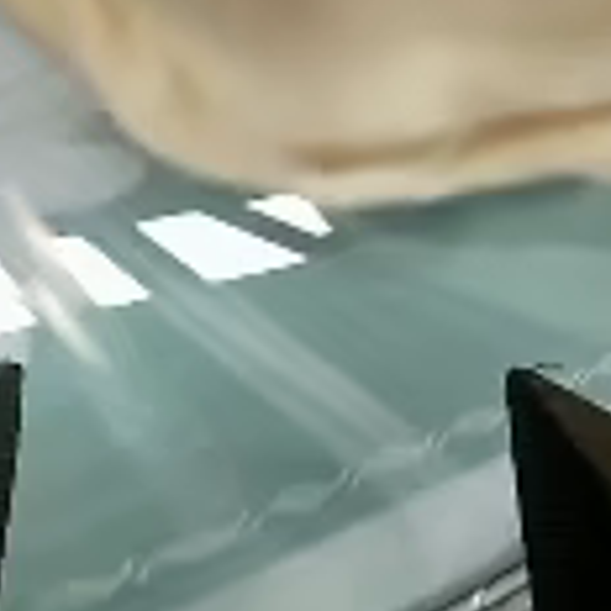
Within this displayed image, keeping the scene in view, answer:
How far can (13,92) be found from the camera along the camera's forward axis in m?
0.221

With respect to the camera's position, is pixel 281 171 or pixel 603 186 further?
pixel 603 186

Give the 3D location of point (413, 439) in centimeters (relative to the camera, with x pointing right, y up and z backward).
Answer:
(3.1, -3.9, -36.8)

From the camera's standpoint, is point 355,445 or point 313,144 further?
point 355,445

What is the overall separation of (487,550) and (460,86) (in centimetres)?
19.5

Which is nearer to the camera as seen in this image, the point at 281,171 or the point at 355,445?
the point at 281,171

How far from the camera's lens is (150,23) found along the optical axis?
235 mm

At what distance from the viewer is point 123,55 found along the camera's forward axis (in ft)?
0.769

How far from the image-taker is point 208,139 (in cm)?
25.7

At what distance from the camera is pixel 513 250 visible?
358 mm

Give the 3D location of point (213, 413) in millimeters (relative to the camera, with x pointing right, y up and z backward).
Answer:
(-22, -25, -301)

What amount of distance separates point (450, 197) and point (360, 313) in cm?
3.8

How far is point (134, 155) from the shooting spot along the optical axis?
24.7 cm

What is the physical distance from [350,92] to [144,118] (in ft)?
0.173

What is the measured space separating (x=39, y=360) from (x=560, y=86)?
0.509ft

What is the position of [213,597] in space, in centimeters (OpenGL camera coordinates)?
(-2.4, -7.6, -33.6)

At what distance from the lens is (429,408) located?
0.366m

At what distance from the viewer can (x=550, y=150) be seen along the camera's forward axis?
340 mm

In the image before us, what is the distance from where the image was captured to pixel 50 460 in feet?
0.888

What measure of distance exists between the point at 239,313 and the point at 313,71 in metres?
0.059
